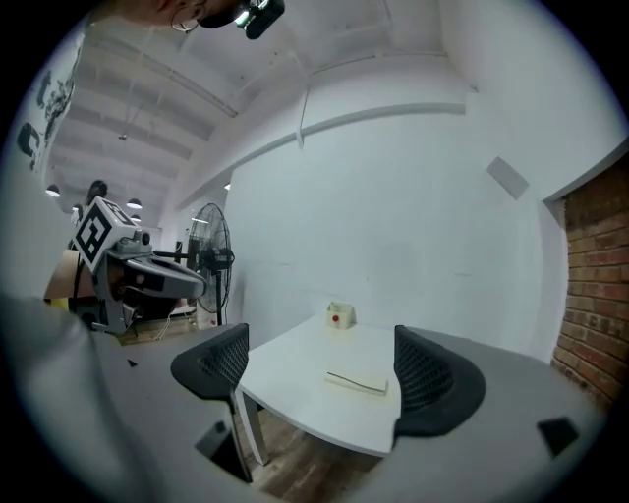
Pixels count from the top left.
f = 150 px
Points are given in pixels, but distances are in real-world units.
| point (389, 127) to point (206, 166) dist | 288.6 cm. |
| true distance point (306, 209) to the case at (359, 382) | 99.1 cm. |
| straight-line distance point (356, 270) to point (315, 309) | 36.3 cm. |
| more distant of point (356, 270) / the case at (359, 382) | Point (356, 270). |
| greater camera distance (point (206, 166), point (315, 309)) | Point (206, 166). |
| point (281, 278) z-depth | 107.5 cm. |
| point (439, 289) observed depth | 60.6 cm. |
